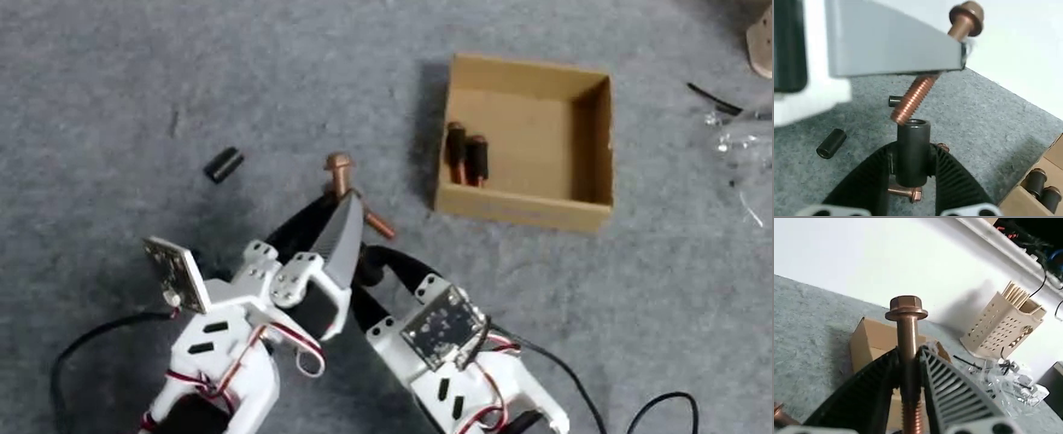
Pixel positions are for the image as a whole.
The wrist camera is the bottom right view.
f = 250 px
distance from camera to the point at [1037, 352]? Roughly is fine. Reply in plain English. Measured from the camera, the point at [1037, 352] is 87cm away.
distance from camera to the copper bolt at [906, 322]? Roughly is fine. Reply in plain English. Measured from the camera, the copper bolt at [906, 322] is 11cm away.
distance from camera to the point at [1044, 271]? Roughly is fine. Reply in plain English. Measured from the camera, the point at [1044, 271] is 65cm away.
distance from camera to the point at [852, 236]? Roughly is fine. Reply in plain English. Measured from the camera, the point at [852, 236] is 44cm away.
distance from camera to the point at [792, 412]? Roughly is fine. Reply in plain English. Measured from the camera, the point at [792, 412] is 25cm away.
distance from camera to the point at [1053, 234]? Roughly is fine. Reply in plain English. Measured from the camera, the point at [1053, 234] is 80cm away.
